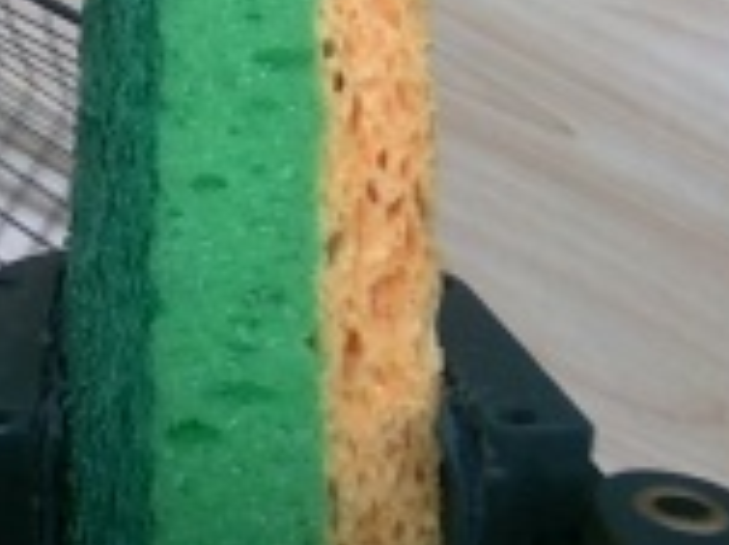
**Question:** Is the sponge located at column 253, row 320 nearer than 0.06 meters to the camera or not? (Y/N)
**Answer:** N

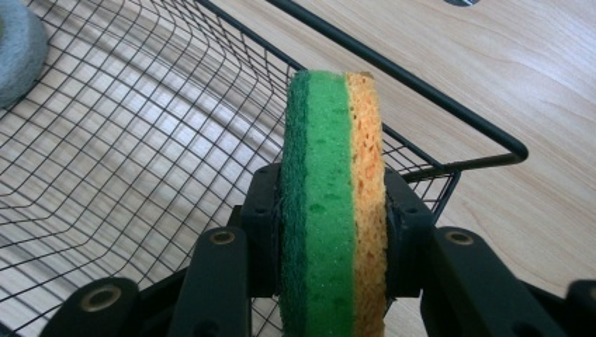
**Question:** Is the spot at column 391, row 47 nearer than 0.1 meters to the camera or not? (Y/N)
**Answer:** N

